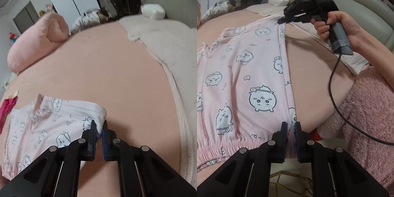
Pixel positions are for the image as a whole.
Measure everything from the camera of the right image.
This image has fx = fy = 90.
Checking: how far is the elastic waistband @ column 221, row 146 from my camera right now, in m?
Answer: 0.083 meters.
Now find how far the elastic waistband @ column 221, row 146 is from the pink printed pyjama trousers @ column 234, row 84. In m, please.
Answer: 0.102 meters.
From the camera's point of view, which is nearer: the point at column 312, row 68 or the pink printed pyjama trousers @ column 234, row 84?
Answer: The pink printed pyjama trousers @ column 234, row 84.
